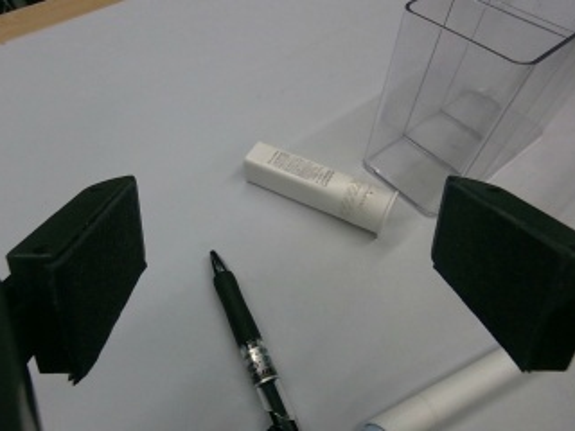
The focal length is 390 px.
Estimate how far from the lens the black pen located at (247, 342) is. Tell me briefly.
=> Around 0.176 m.
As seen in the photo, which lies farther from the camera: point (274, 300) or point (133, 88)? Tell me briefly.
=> Point (133, 88) sits farther back.
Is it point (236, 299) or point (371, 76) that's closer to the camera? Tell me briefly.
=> Should be point (236, 299).
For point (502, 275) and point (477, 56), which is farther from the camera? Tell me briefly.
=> It's point (477, 56).
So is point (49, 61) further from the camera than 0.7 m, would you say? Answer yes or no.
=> no
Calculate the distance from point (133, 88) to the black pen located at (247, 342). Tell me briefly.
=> Somewhere around 0.224 m.
